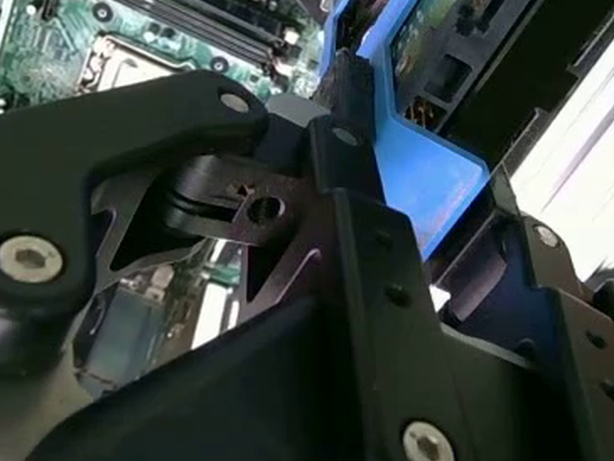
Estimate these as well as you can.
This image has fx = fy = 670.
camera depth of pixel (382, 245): 8.9 cm
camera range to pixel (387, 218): 9.5 cm
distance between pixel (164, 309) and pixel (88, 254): 41.3 cm
